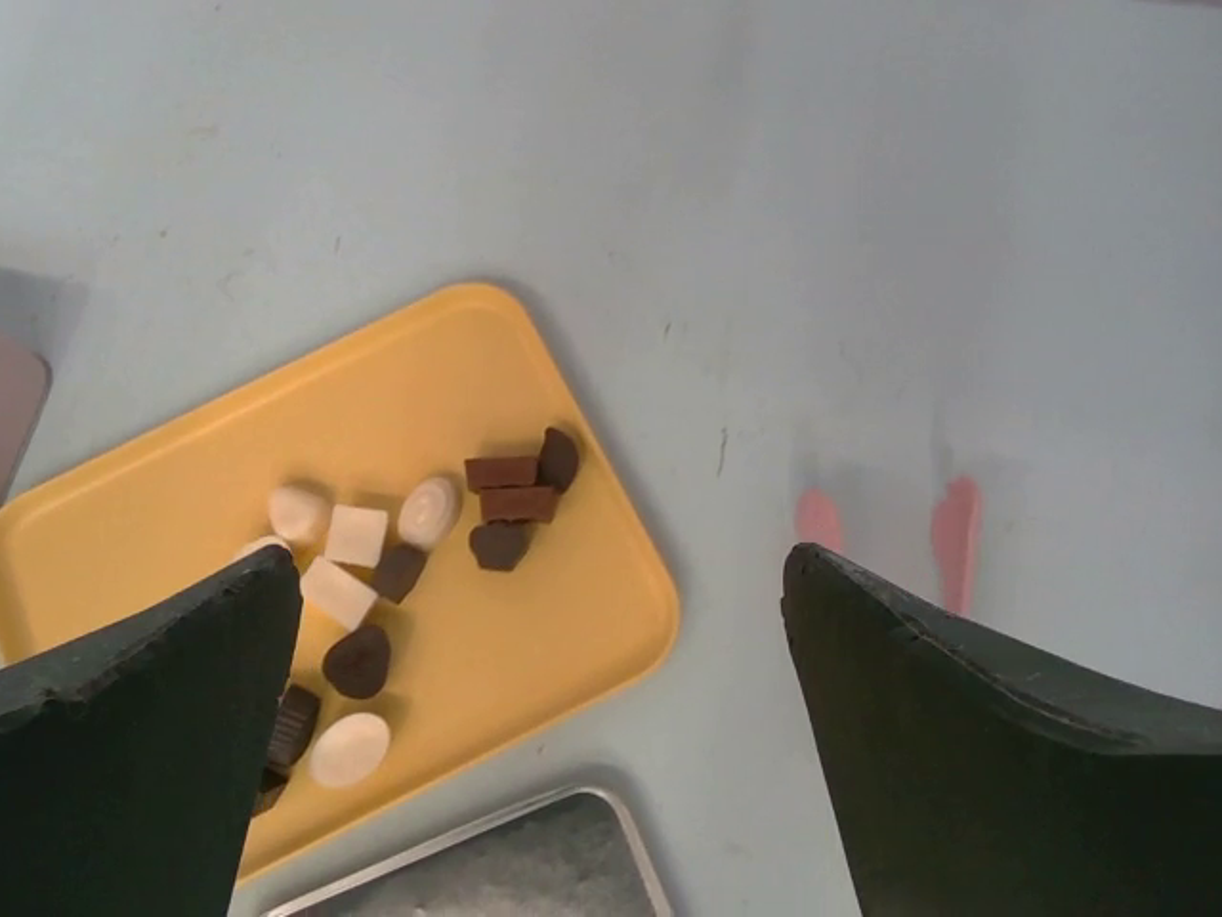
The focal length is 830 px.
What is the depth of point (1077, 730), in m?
0.067
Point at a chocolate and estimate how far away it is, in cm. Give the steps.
Position in the image: (358, 658)
Endpoints: (336, 689), (387, 638)
Size in pixels = sqrt((387 - 336)^2 + (689 - 638)^2) = 72 px
Physical size ≈ 3.3 cm
Depth = focal length * physical size / size in pixels = 830 * 3.3 / 72 = 38.0 cm
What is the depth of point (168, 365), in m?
0.448
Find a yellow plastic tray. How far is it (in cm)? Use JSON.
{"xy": [436, 390], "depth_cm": 43.0}
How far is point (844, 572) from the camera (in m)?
0.121
